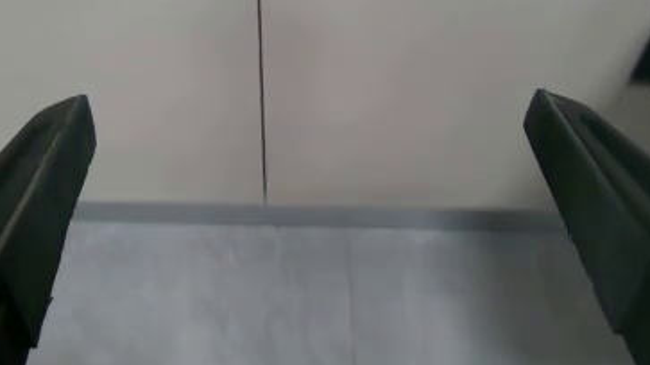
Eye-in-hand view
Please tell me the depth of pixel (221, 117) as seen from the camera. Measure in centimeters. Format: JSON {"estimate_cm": 69.9}
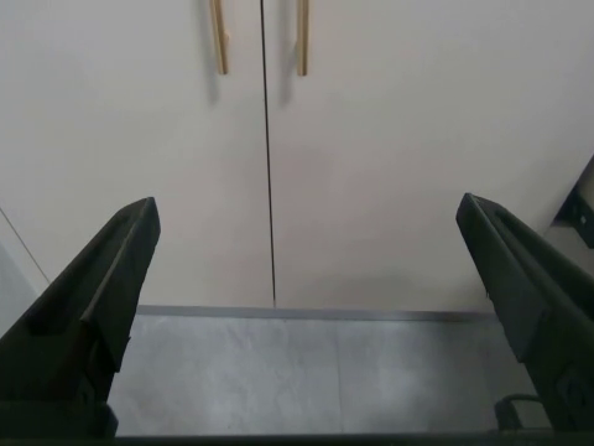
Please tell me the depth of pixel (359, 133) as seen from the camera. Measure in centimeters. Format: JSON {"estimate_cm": 49.4}
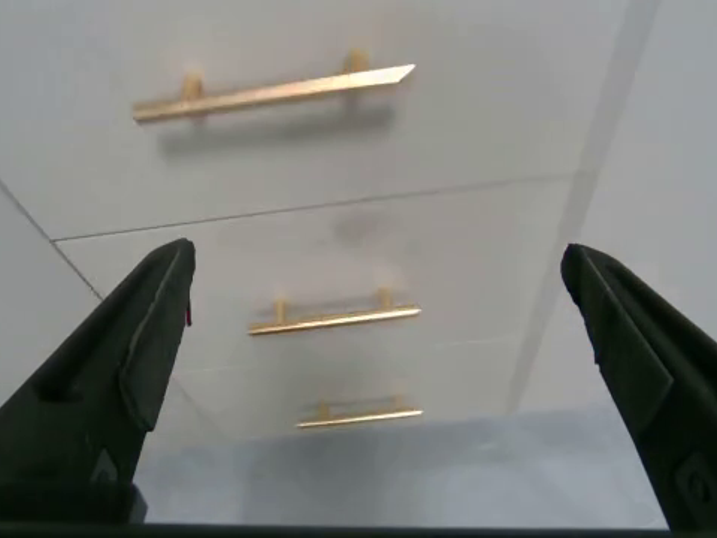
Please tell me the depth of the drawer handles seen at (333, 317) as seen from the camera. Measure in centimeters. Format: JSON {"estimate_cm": 44.0}
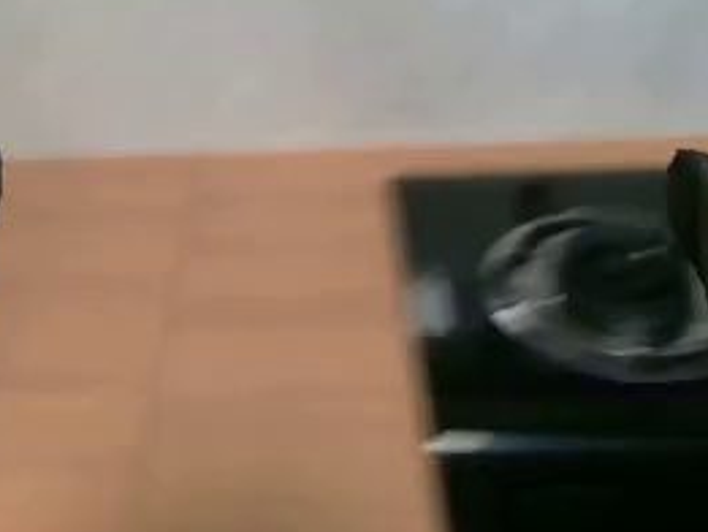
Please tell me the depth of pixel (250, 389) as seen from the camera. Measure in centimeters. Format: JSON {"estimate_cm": 65.2}
